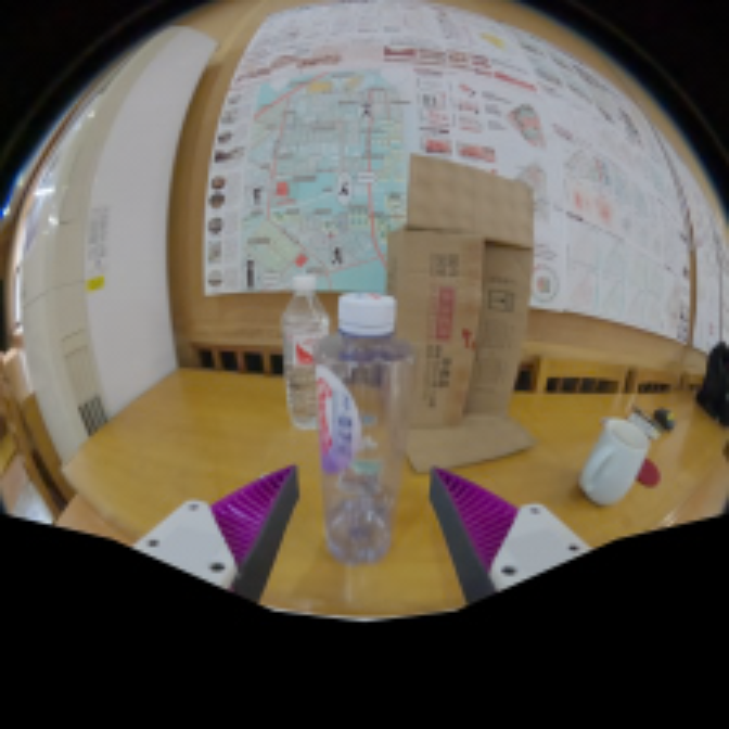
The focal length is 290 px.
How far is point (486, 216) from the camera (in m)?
0.339
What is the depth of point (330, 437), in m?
0.167
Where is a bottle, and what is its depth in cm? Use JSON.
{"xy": [362, 372], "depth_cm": 14.9}
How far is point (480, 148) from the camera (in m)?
0.439
